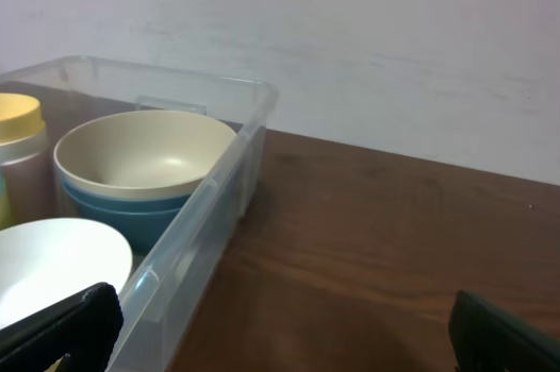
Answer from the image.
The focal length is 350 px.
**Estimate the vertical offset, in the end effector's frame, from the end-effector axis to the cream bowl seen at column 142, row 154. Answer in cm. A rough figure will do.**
6 cm down

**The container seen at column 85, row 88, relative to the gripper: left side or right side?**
left

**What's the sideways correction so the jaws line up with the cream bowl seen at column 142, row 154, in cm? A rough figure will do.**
16 cm to the left

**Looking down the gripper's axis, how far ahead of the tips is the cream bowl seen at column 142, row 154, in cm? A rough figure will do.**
31 cm

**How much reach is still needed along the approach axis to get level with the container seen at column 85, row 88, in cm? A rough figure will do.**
37 cm

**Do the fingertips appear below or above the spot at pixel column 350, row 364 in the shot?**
above

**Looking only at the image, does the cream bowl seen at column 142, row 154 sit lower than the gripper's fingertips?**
no

